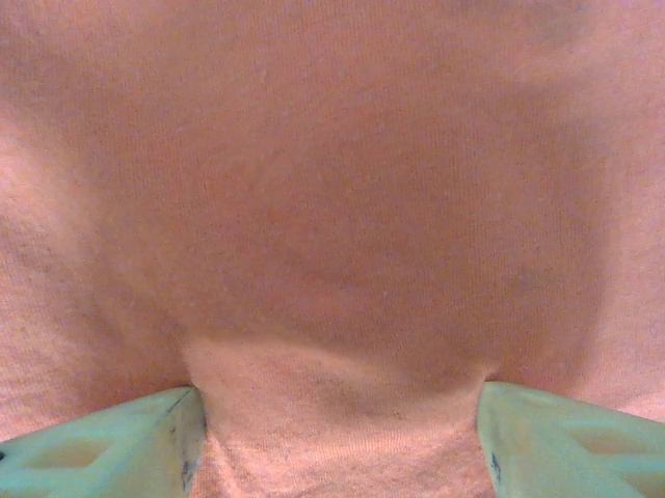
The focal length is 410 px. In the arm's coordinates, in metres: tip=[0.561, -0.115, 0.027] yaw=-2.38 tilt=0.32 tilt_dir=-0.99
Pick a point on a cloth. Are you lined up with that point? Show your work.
Cloth: at (330, 215)
Spot straight below the gripper: (340, 403)
Offset right in the image ≈ -0.001 m
Offset up in the image ≈ 0.044 m
Image right, in the arm's axes = (cos(yaw), sin(yaw)) = (cos(-2.38), sin(-2.38)) = (-0.724, -0.690)
Image up, in the arm's axes = (-sin(yaw), cos(yaw)) = (0.690, -0.724)
Move = offset right * image right + offset up * image up = -0.001 * (-0.724, -0.690) + 0.044 * (0.690, -0.724) = (0.031, -0.031) m
Goal = tip + move = (0.561, -0.115) + (0.031, -0.031) = (0.592, -0.146) m
Distance to move = sqrt(0.031^2 + (-0.031)^2) = 0.044 m
Lined up (within 0.02 m)? 0.044 >= 0.02, so no
